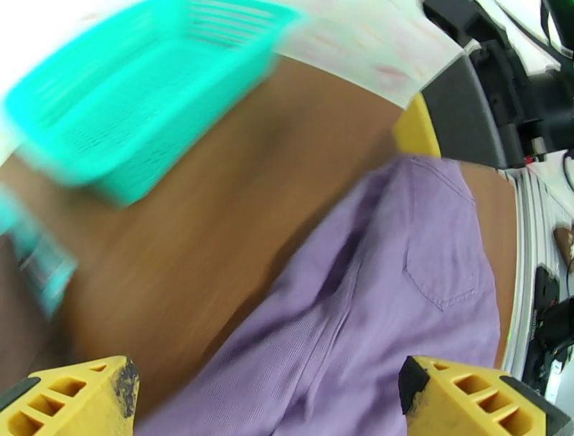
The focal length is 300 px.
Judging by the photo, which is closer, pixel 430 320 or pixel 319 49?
pixel 430 320

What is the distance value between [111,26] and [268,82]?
255 millimetres

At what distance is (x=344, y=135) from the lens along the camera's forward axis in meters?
0.350

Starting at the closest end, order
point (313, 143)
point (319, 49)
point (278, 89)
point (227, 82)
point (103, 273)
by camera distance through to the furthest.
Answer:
point (103, 273) → point (227, 82) → point (313, 143) → point (278, 89) → point (319, 49)

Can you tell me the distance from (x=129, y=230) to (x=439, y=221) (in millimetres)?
321

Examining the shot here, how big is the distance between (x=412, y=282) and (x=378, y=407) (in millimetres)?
121

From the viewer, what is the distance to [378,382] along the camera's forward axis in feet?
0.717

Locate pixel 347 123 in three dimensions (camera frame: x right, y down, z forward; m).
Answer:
(0.093, -0.131, 0.362)

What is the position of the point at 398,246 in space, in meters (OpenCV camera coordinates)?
(0.113, 0.018, 0.259)

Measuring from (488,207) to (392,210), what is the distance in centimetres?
18.8

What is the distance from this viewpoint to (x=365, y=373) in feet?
0.728

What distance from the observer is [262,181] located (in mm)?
305

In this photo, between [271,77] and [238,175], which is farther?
[271,77]

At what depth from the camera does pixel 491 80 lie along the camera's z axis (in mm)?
99

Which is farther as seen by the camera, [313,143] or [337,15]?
[337,15]

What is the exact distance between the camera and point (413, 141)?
143 millimetres

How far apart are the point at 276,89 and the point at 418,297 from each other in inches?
12.31

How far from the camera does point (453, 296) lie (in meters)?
0.261

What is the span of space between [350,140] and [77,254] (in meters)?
0.329

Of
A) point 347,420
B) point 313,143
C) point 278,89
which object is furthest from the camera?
point 278,89

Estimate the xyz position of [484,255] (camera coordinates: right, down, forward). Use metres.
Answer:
(0.249, 0.035, 0.289)

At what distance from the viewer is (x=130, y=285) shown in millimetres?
240

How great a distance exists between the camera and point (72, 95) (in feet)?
0.999
